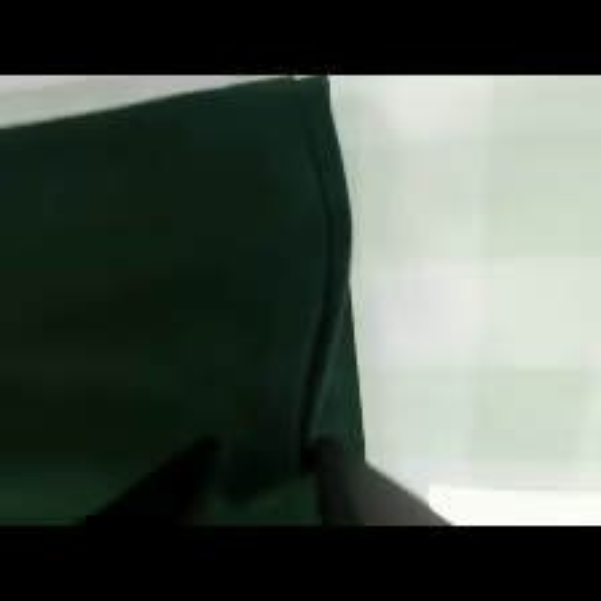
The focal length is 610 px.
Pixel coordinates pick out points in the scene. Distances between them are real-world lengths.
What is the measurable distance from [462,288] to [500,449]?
0.231 feet

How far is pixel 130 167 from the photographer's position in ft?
0.648

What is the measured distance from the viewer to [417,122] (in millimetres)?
198

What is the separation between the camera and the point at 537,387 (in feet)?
0.755

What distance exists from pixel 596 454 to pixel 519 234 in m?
0.096

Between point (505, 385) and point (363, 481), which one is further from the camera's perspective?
point (505, 385)

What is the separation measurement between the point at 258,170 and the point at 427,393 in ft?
0.352

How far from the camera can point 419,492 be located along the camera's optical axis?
25.7 cm

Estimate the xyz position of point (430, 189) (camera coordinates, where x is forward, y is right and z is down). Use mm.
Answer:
(205, 57, -48)

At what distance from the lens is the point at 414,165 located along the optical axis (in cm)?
20.3

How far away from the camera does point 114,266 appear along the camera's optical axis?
0.208 m

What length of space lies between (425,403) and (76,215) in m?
0.146

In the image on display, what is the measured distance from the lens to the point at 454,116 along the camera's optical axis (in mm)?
196

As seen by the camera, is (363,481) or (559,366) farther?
(559,366)

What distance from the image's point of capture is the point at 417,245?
21.4 cm

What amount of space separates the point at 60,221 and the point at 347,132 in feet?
0.329

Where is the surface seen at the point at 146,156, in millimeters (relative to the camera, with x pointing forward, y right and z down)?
(196, -37, -56)

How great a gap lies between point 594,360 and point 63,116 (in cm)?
20.6

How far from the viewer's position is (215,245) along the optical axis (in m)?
0.201

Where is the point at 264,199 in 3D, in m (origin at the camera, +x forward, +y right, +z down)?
(0.196, 0.001, -0.043)
